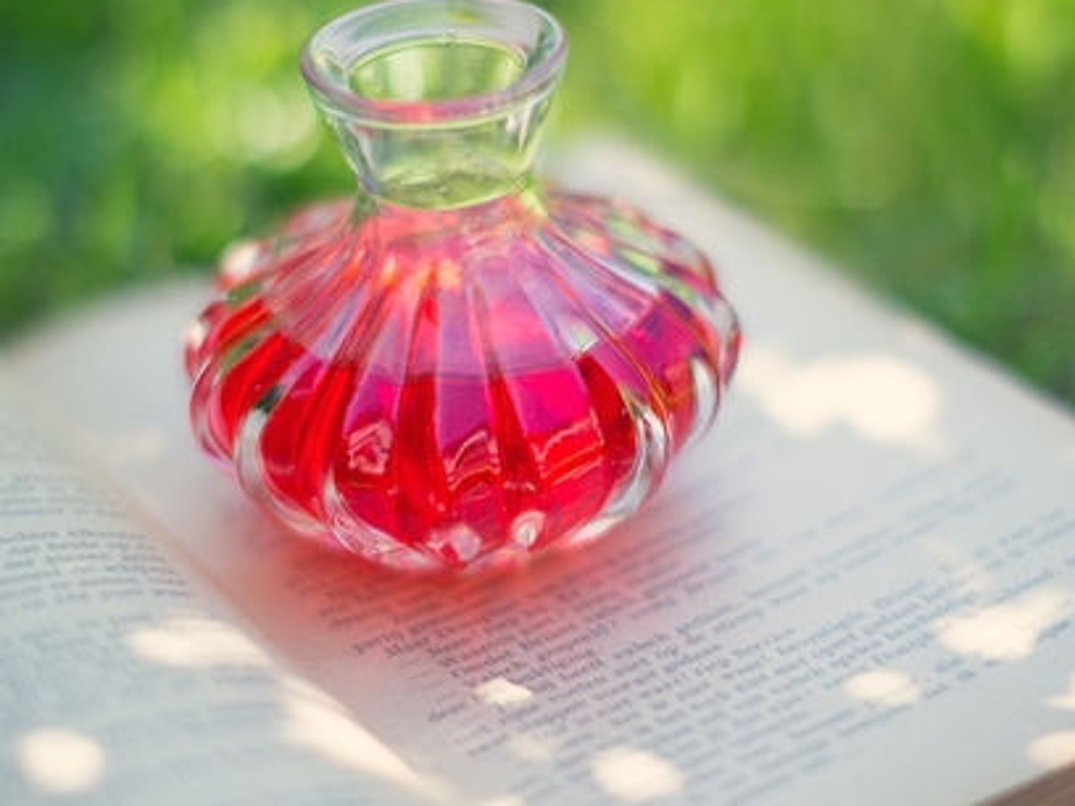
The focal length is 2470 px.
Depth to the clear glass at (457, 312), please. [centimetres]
approx. 35.6 centimeters
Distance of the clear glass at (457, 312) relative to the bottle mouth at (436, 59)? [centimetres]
approx. 4.1 centimeters
